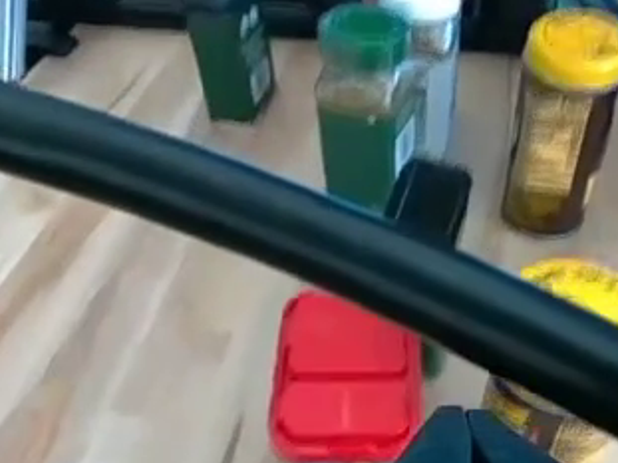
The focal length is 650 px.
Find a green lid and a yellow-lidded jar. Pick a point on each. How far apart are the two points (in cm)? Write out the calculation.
Green lid: at (364, 32), depth ≈ 30.3 cm
Yellow-lidded jar: at (581, 44), depth ≈ 29.3 cm
Offset in the image plane ≈ 10.0 cm
Depth offset = 30.3 - 29.3 = 1.0 cm
Distance = √(offset in the image plane² + depth offset²) = √(10.0² + 1.0²) = 10.0 cm
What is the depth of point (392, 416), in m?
0.196
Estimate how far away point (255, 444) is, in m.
0.281
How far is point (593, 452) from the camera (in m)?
0.209
